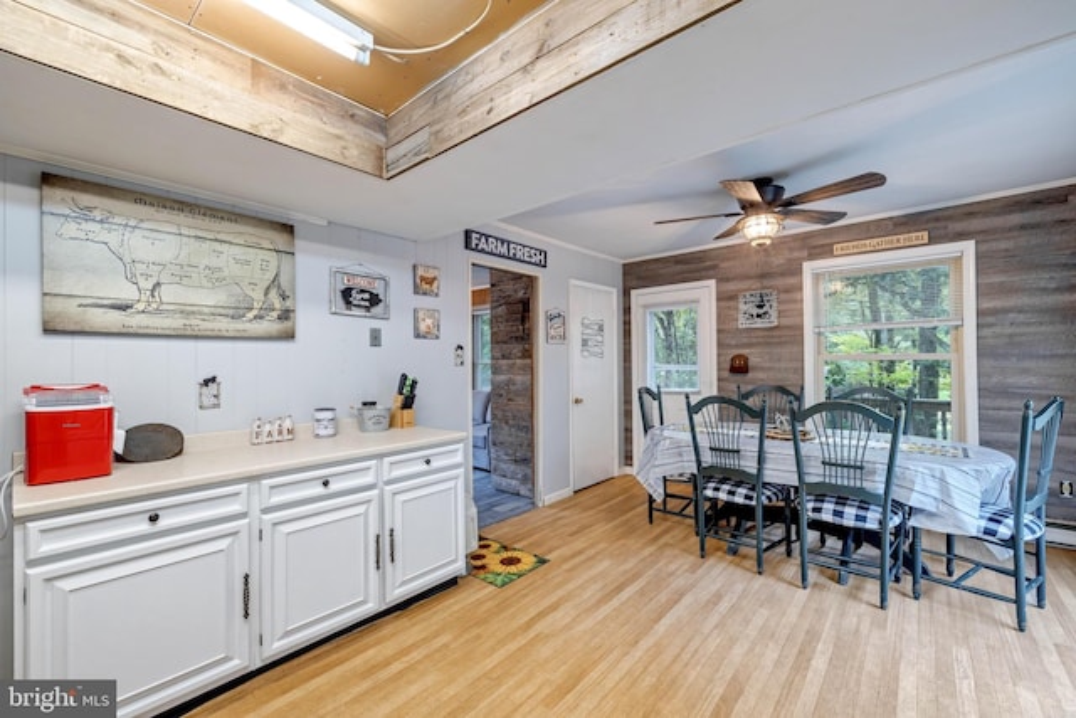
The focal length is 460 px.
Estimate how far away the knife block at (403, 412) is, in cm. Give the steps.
Edges: (402, 395), (402, 428)
Actual span ≈ 21.4 cm
Span in the image = 428 - 395 = 33 px
Depth = focal length × actual span / span in the image = 460 × 21.4 / 33 = 298.3 cm
